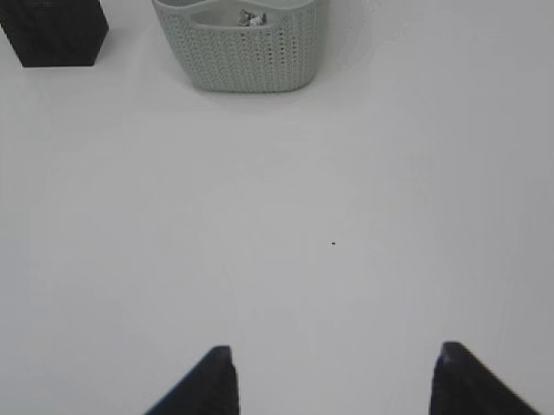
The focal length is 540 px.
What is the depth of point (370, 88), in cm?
52.8
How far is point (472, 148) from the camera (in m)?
0.477
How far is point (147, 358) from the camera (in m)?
0.360
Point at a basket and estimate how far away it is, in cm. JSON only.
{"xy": [228, 56], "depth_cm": 48.2}
